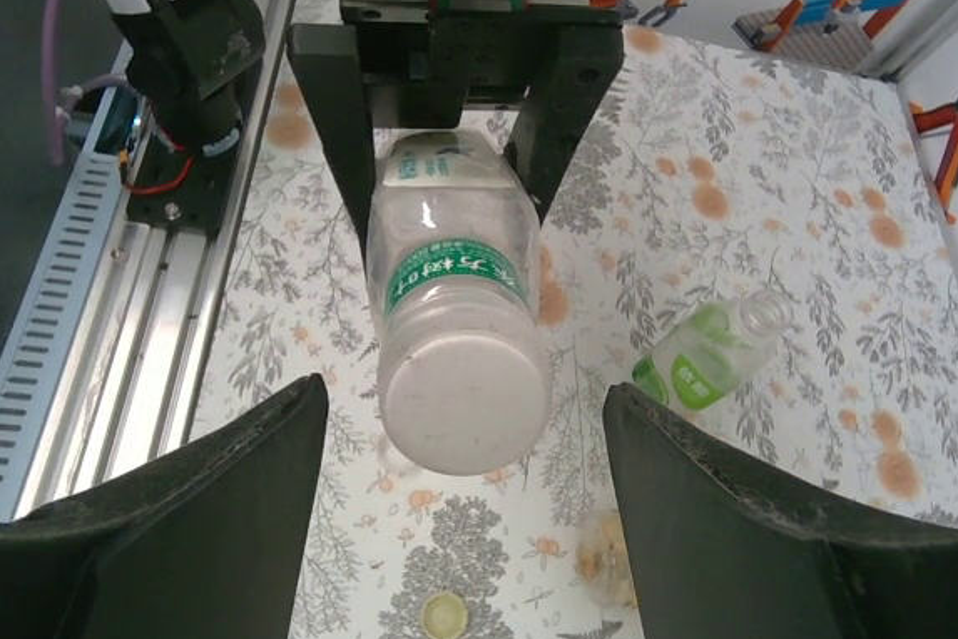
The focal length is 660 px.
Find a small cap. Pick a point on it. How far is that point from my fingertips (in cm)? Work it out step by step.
Where the fingertips would meet: at (463, 396), depth ≈ 14.9 cm
Small cap: at (443, 616), depth ≈ 43.8 cm
Ahead = object depth - fingertip depth = 43.8 - 14.9 = 28.9 cm
Right of the fingertips ≈ -1.7 cm
Down from the fingertips ≈ 18.5 cm
Total distance = √(ahead² + right² + down²) = √(28.9² + (-1.7)² + 18.5²) = 34.4 cm
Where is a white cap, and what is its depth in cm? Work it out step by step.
Location: (465, 388)
Opposite edges: (464, 285), (464, 474)
Size in pixels = 474 - 285 = 189 px
Physical size ≈ 4.5 cm
Distance from the camera = focal length × physical size / size in pixels = 660 × 4.5 / 189 = 15.7 cm
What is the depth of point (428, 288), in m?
0.163
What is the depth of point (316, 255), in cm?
53.4
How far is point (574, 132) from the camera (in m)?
0.233
